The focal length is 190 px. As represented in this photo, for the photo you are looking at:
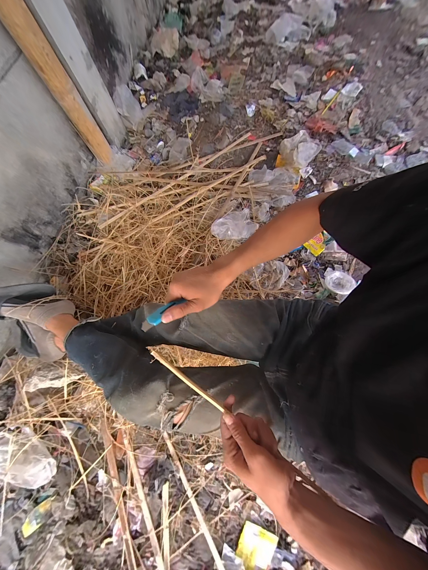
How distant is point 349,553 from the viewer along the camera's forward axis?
0.231 metres

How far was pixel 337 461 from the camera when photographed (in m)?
0.338

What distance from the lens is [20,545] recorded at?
60.8 centimetres

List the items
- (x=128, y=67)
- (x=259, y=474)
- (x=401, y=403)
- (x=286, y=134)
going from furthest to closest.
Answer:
(x=128, y=67)
(x=286, y=134)
(x=259, y=474)
(x=401, y=403)

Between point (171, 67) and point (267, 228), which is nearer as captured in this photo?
point (267, 228)

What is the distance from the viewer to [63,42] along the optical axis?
718 millimetres

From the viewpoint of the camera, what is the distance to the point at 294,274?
0.816 m

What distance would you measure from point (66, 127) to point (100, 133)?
13.7 cm

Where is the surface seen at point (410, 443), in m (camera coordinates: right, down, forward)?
(0.230, 0.186, 0.220)

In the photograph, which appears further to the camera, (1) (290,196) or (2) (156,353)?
(1) (290,196)

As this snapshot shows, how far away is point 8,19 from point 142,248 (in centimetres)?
75.6

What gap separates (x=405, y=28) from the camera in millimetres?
1164

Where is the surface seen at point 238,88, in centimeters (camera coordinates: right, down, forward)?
(14.4, -112.8, 108.6)

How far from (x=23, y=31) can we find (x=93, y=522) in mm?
1578

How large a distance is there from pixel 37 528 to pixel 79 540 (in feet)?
0.485

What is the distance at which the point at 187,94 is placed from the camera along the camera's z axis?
1.121 meters

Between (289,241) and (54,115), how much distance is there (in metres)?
1.111

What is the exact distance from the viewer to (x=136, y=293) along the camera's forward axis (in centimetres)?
76.4

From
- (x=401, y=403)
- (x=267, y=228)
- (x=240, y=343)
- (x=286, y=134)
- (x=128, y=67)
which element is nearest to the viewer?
(x=401, y=403)

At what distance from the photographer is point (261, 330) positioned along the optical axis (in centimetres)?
47.3

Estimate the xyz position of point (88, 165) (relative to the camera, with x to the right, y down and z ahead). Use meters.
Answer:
(-0.656, -0.624, 0.984)

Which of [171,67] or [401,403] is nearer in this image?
[401,403]

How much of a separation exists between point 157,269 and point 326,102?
1.242 meters
